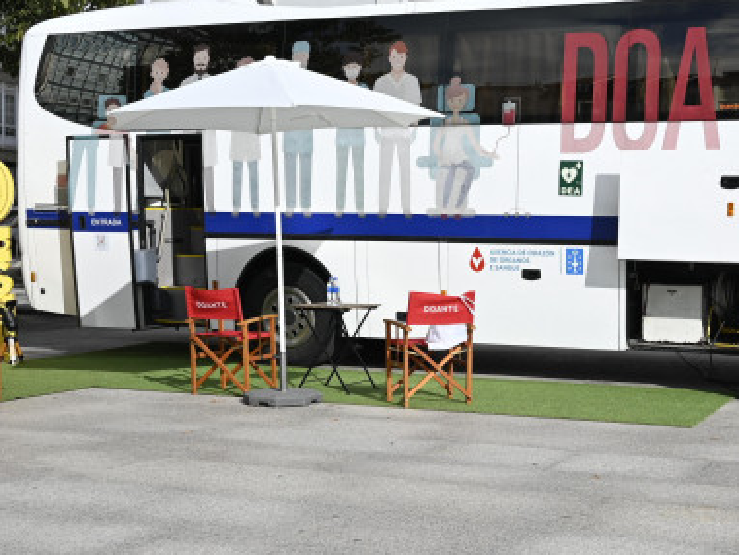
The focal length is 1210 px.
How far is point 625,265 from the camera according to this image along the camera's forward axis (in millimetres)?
11104

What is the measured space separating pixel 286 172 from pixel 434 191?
173 centimetres

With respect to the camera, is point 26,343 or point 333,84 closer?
point 333,84

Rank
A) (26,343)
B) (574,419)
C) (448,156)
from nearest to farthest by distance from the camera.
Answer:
(574,419) < (448,156) < (26,343)

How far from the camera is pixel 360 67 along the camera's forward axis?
1247 cm

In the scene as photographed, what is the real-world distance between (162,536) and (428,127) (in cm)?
697

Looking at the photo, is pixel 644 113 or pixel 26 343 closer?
pixel 644 113

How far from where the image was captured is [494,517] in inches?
242

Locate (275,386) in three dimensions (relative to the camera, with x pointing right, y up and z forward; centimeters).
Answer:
(-83, -99, 1108)

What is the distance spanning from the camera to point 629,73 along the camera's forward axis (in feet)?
36.3

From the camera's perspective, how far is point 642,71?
11002 millimetres

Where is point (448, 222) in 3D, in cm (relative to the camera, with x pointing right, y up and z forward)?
(79, 53, 1198)

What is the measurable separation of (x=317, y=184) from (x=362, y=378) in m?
2.15

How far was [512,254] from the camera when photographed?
11672 mm

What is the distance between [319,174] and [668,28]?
3865mm

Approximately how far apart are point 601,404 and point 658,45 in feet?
11.0

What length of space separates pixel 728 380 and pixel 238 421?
5.18 m

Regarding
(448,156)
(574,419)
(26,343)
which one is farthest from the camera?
(26,343)

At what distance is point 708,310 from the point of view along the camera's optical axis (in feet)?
35.7

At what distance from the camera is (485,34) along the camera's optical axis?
11818mm

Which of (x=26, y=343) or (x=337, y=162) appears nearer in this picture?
(x=337, y=162)

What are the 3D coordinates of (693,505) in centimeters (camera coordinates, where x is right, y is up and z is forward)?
(175, -123, 633)

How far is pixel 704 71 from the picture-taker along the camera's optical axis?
1071 centimetres
